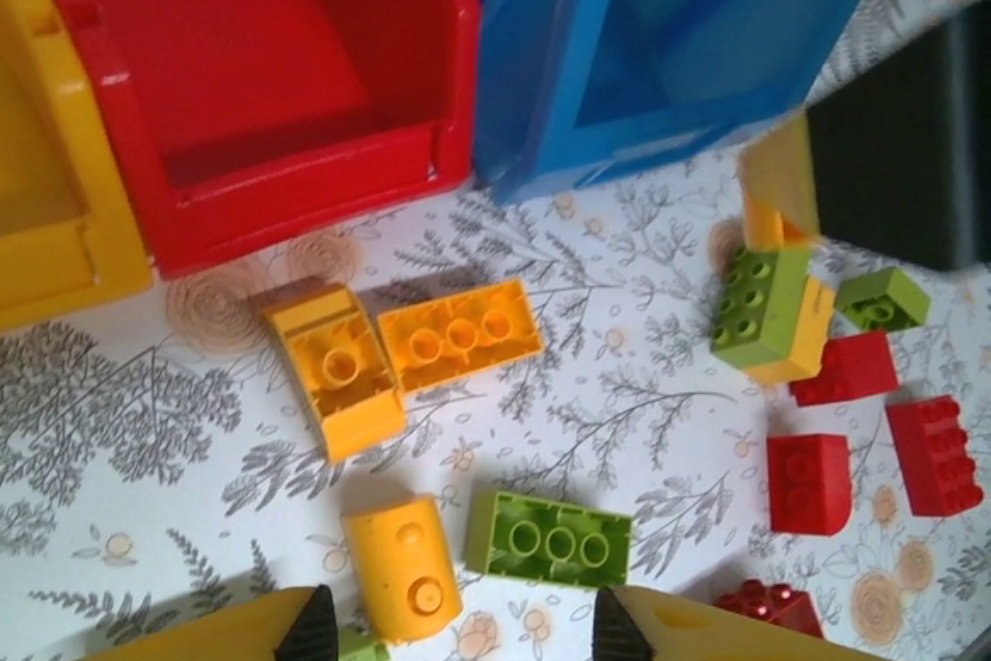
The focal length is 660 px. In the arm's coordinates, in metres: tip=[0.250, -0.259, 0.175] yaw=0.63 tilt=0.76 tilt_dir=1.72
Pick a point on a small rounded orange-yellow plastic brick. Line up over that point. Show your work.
Small rounded orange-yellow plastic brick: at (400, 566)
Where the gripper would land: (283, 557)
Error right in the image ≈ 0.035 m
Error up in the image ≈ -0.002 m
Image right, in the arm's axes = (cos(yaw), sin(yaw)) = (cos(0.63), sin(0.63)) = (0.808, 0.589)
Image up, in the arm's axes = (-sin(yaw), cos(yaw)) = (-0.589, 0.808)
Move = error right × image right + error up × image up = 0.035 × (0.808, 0.589) + (-0.002) × (-0.589, 0.808) = (0.029, 0.019) m
Target = tip + move = (0.250, -0.259) + (0.029, 0.019) = (0.279, -0.240) m
Distance to move = √(0.029² + 0.019²) = 0.035 m
Already lined up (within 0.02 m)? 0.035 ≥ 0.02, so no
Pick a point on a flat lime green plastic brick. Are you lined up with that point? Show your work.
Flat lime green plastic brick: at (549, 536)
Where the gripper would land: (283, 557)
Error right in the image ≈ 0.099 m
Error up in the image ≈ 0.006 m
Image right, in the arm's axes = (cos(yaw), sin(yaw)) = (cos(0.63), sin(0.63)) = (0.808, 0.589)
Image up, in the arm's axes = (-sin(yaw), cos(yaw)) = (-0.589, 0.808)
Move = error right × image right + error up × image up = 0.099 × (0.808, 0.589) + 0.006 × (-0.589, 0.808) = (0.076, 0.063) m
Target = tip + move = (0.250, -0.259) + (0.076, 0.063) = (0.326, -0.196) m
Distance to move = √(0.076² + 0.063²) = 0.099 m
Lined up (within 0.02 m)? 0.099 ≥ 0.02, so no
